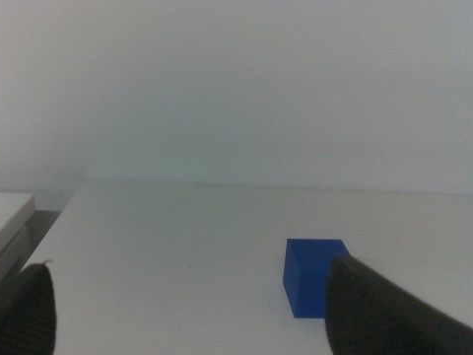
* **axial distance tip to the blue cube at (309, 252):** 0.25 m
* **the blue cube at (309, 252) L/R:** Right
